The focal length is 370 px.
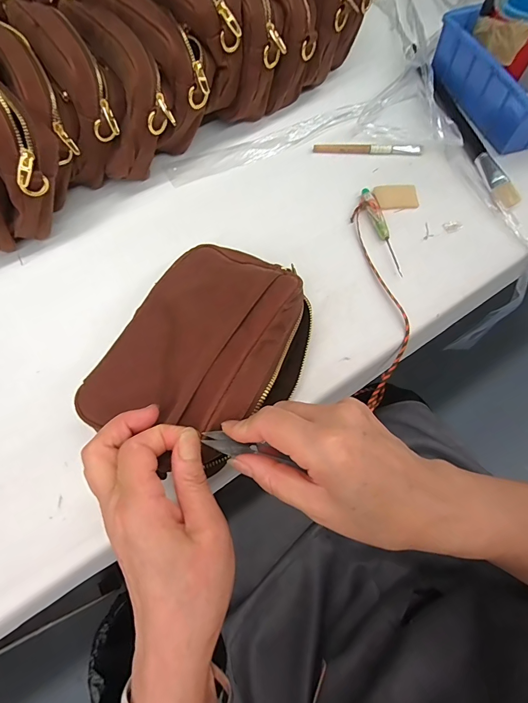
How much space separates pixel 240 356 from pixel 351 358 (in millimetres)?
121

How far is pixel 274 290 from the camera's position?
0.955 feet

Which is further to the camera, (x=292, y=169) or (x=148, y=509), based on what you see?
(x=292, y=169)

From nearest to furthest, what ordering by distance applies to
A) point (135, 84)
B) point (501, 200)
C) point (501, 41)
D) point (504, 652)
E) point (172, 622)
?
point (172, 622), point (504, 652), point (135, 84), point (501, 200), point (501, 41)

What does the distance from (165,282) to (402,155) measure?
32.7 centimetres

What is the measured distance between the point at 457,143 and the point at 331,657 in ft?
1.912

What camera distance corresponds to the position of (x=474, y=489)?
0.222 m

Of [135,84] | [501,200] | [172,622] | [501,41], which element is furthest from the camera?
[501,41]

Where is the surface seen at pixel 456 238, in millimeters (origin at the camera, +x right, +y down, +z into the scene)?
(203, -120, 387)

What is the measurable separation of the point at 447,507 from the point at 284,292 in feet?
0.594

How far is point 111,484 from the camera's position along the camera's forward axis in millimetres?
212

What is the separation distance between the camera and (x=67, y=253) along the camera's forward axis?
0.397 meters

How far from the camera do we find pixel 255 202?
423mm

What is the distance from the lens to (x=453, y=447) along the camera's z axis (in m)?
0.504

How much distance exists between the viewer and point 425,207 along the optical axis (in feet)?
1.319

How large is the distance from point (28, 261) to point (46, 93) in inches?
6.26

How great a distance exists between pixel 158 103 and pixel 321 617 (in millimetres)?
555

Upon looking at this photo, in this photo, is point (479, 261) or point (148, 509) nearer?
point (148, 509)

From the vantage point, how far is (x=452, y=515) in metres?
0.201

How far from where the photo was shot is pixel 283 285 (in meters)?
0.293

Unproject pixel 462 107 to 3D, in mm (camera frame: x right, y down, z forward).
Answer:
(256, -316, 472)

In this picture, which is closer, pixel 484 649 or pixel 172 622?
pixel 172 622

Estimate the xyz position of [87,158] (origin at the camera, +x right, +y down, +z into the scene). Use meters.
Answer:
(-0.184, -0.202, 0.382)
